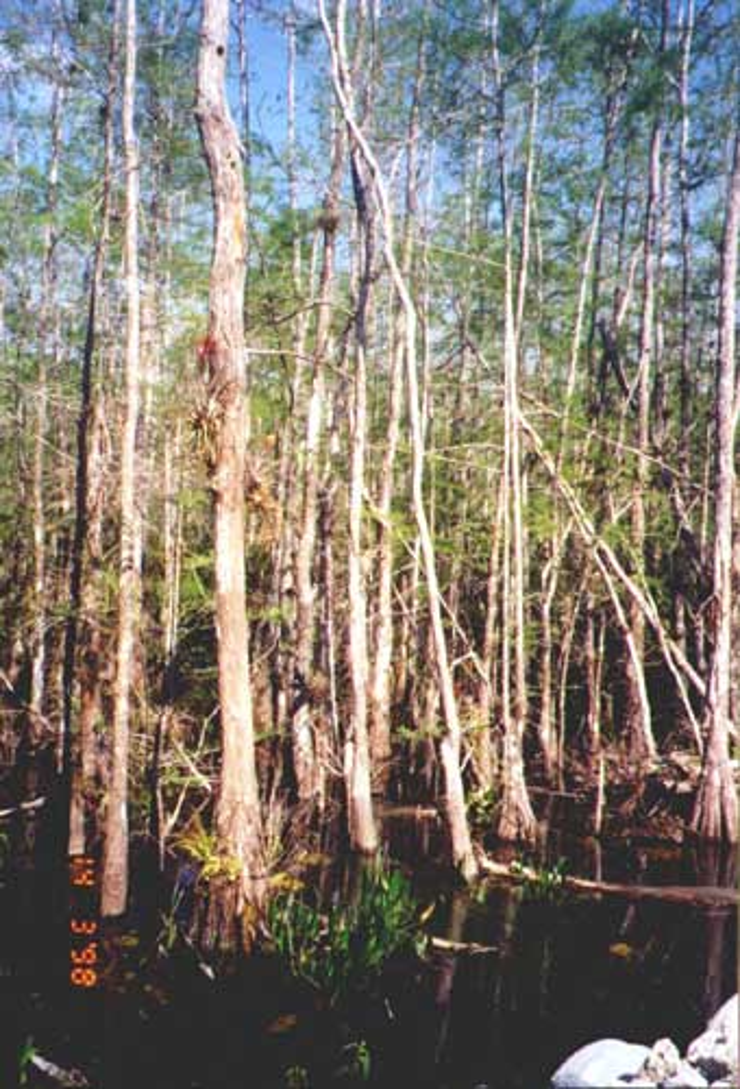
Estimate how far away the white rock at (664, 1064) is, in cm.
409.8
